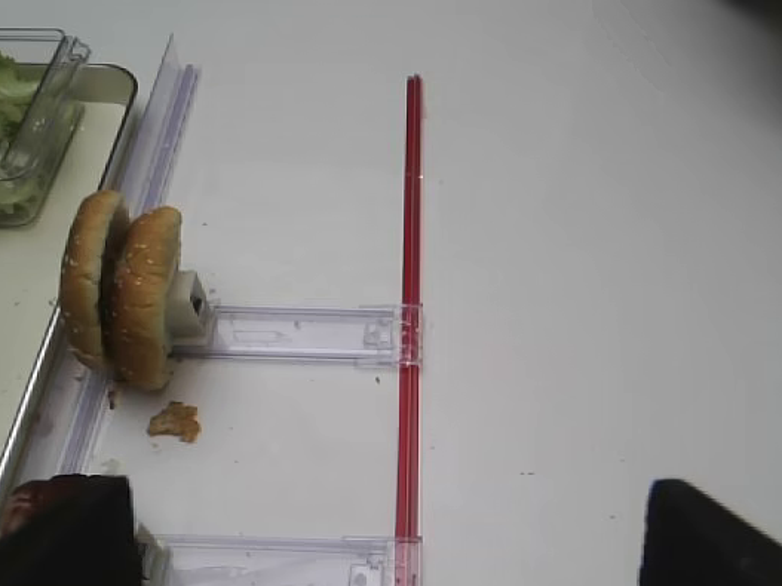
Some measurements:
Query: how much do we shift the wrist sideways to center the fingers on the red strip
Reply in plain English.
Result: Something like 1.0 cm to the right.
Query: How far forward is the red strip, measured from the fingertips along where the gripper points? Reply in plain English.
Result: Estimated 20.4 cm.
